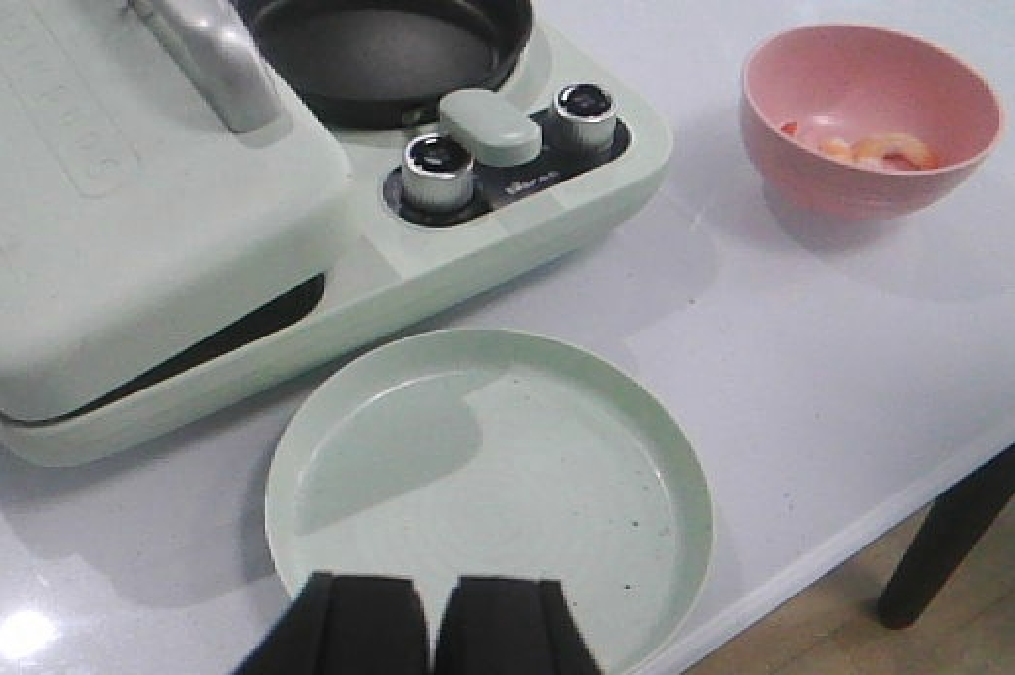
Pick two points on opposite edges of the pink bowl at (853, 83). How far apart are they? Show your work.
Actual size: about 13.1 cm
Edges: (741, 121), (1002, 121)
Apparent size = 1002 - 741 = 261 px
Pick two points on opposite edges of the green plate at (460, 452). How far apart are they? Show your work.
Actual size: about 18.5 cm
Edges: (287, 429), (711, 543)
Apparent size = sqrt((711 - 287)^2 + (543 - 429)^2) = 439 px
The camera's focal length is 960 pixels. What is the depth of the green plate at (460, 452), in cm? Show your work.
Distance from the camera = focal length * actual size / apparent size = 960 * 18.5 / 439 = 40.5 cm
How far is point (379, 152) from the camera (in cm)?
47.3
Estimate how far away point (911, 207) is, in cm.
50.2
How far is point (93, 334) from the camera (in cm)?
35.0
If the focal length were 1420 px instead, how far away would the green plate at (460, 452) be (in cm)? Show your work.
Distance from the camera = focal length * actual size / apparent size = 1420 * 18.5 / 439 = 59.8 cm
